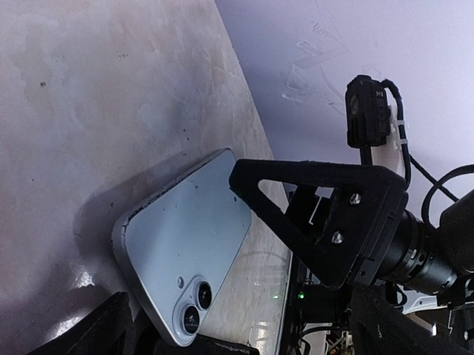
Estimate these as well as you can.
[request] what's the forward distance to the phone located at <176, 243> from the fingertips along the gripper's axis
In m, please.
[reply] 0.030m
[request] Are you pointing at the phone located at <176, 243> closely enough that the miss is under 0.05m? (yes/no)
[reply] yes
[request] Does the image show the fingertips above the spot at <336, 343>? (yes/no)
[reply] yes
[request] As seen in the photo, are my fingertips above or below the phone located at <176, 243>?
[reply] below
